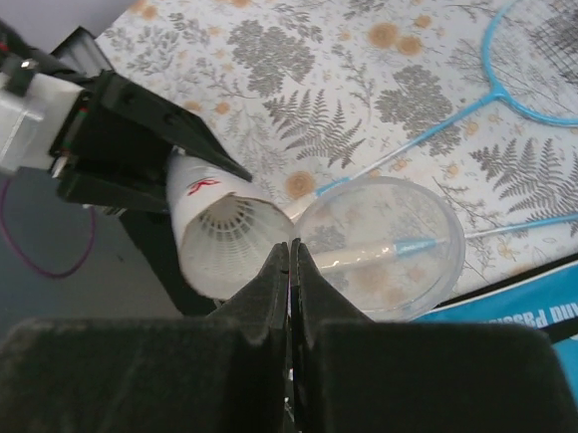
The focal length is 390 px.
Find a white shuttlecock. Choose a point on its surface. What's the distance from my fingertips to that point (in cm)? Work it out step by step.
Where the fingertips would meet: at (290, 250), depth ≈ 14.9 cm
White shuttlecock: at (226, 226), depth ≈ 23.4 cm
Forward = object depth - fingertip depth = 23.4 - 14.9 = 8.5 cm
Right of the fingertips ≈ -3.9 cm
Down from the fingertips ≈ -0.4 cm
Straight-line distance = √(forward² + right² + down²) = √(8.5² + (-3.9)² + (-0.4)²) = 9.4 cm
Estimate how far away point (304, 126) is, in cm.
54.0
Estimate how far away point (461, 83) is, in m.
0.492
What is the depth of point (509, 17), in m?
0.491
